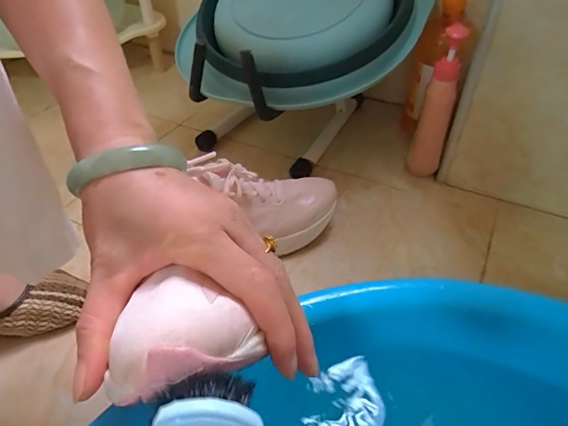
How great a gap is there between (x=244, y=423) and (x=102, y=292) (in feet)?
0.337

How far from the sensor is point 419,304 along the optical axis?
0.283 metres

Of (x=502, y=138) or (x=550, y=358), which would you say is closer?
(x=550, y=358)

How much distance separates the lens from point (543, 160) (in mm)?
544

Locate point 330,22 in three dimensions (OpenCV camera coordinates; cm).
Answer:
(6.7, -27.5, 57.1)

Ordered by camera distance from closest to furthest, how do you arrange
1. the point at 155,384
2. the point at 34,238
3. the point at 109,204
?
1. the point at 155,384
2. the point at 109,204
3. the point at 34,238

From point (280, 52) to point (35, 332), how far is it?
467 millimetres

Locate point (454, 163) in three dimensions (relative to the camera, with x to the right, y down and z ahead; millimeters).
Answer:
(263, -76, 609)

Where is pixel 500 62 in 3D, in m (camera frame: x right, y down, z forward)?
(0.275, -0.190, 0.500)

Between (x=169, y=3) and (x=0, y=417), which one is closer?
(x=0, y=417)

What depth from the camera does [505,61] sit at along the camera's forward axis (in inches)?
19.54

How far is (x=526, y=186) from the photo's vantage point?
0.574 metres

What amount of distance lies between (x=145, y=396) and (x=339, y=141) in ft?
2.228

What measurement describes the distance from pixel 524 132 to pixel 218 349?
21.16 inches

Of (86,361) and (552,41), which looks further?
(552,41)

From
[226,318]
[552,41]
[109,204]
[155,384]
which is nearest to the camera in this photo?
[155,384]

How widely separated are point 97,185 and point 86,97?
2.39 inches

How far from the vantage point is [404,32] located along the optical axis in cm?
57.4

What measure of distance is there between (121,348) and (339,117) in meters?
0.704

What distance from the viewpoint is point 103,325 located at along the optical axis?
0.602ft

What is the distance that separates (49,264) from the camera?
32.5cm

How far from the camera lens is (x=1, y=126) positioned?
250 mm

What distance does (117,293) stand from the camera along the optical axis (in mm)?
189
